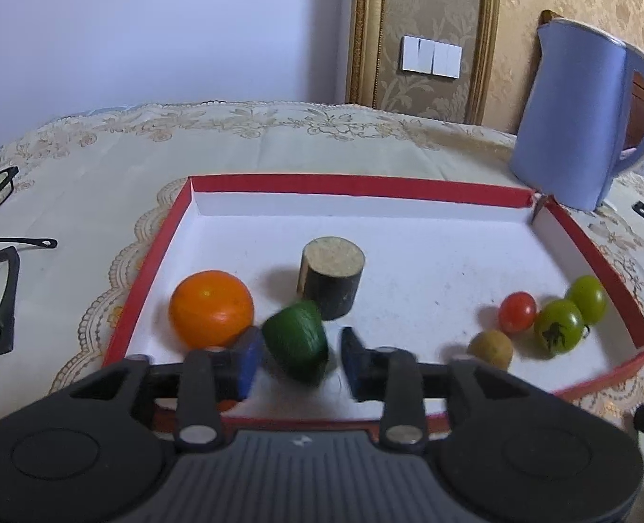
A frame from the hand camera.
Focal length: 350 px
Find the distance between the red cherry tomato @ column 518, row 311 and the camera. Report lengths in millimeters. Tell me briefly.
Maybe 183 mm.
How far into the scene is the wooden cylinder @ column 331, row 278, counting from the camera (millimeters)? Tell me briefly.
Roughly 173 mm.
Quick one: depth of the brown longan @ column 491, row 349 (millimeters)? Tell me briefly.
About 157 mm.
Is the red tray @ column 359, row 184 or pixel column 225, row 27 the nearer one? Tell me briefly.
The closer one is the red tray @ column 359, row 184.
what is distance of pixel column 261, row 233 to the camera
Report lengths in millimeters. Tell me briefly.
Close to 250 mm.
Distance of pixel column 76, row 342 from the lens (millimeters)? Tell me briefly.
That's 161 mm.
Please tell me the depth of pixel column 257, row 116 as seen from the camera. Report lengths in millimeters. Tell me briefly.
Close to 480 mm.
